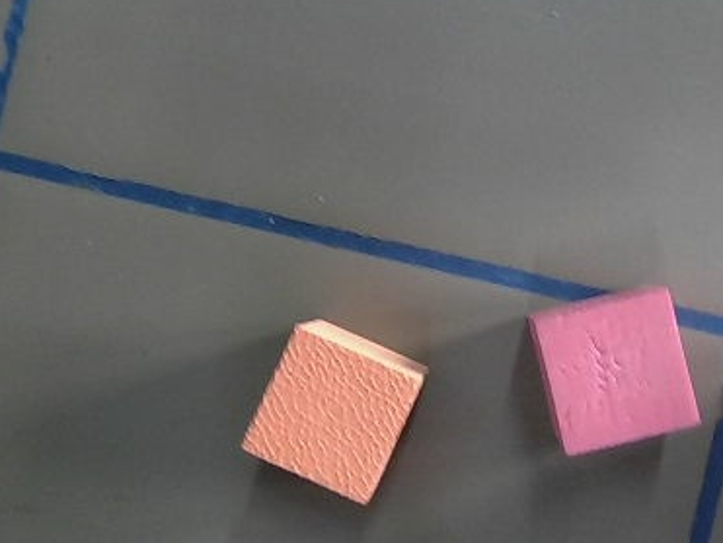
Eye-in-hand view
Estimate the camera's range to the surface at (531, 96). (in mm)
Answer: 446 mm.
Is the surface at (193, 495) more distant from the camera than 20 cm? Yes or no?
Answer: Yes.
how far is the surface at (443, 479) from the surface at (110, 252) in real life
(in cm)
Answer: 20.4 cm.
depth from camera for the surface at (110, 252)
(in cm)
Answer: 47.3 cm.
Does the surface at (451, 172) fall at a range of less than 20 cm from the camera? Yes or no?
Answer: No.
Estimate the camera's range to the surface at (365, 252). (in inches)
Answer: 18.0 in.
